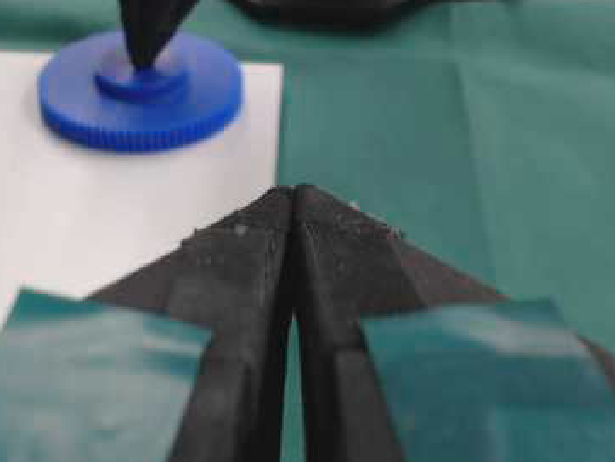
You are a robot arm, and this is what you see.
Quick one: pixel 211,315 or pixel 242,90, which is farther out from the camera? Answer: pixel 242,90
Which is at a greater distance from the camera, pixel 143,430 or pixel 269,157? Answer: pixel 269,157
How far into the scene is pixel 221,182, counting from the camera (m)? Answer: 0.573 metres
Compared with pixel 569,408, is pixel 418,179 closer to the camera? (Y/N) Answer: N
